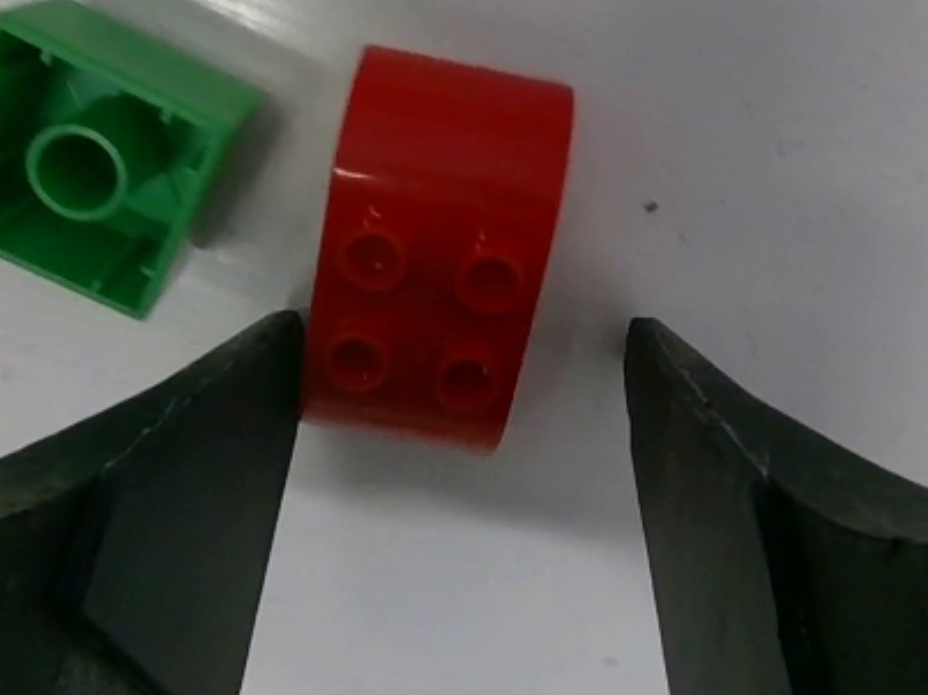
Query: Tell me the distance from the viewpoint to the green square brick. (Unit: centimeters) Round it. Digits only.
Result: 11
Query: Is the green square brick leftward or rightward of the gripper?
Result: left
